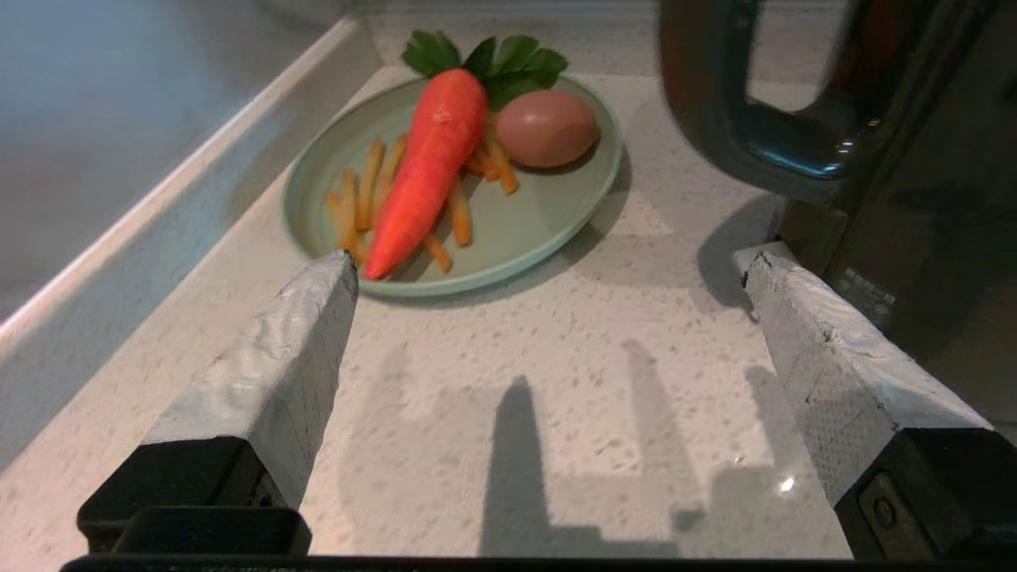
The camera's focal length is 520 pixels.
range the carrot to the egg (millimeters) ... 73
width across the egg (millimeters) ... 59
the egg camera range (millimeters) ... 295
the carrot camera depth (millimeters) ... 281
